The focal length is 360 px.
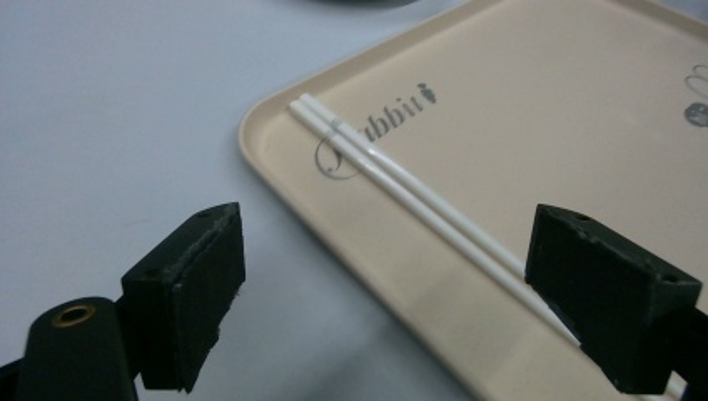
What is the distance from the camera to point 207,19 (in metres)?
0.279

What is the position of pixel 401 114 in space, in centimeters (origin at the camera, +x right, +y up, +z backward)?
(3.0, 5.5, -23.1)

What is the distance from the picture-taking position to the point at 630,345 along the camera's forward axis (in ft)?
0.226

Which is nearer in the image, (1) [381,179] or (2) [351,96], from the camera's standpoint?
(1) [381,179]

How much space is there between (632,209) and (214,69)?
272 millimetres

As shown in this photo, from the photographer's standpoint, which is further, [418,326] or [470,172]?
[470,172]

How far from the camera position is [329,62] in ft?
0.853

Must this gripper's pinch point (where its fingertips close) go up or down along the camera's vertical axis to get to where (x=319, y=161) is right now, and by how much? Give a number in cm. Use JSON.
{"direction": "up", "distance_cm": 3.0}

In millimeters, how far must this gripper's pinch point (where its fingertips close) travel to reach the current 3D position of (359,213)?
74

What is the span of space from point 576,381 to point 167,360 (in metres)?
0.157

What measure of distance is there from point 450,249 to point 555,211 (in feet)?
0.298

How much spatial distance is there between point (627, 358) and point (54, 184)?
24.1 cm

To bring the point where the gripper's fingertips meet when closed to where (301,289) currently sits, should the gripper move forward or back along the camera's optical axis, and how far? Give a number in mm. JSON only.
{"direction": "forward", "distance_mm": 49}

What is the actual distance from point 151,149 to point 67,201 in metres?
0.047

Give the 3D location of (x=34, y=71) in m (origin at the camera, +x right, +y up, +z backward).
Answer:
(-0.206, 0.084, -0.232)

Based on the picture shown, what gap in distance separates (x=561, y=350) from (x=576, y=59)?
0.770ft

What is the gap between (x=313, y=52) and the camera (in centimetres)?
26.5

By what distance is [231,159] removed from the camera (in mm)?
203

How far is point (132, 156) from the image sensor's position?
7.87 inches

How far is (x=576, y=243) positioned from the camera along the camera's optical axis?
0.266ft

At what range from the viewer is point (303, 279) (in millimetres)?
165

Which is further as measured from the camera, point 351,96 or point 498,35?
point 498,35

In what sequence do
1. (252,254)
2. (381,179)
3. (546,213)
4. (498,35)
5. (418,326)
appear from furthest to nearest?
(498,35) > (381,179) > (252,254) > (418,326) > (546,213)

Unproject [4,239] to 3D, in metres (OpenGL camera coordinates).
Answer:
(-0.163, -0.018, -0.168)

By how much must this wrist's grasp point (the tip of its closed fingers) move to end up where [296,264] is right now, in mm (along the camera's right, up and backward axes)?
(-37, -22, -56)

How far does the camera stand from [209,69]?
246 mm

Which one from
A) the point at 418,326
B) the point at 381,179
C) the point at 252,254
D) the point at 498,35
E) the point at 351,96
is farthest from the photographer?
the point at 498,35
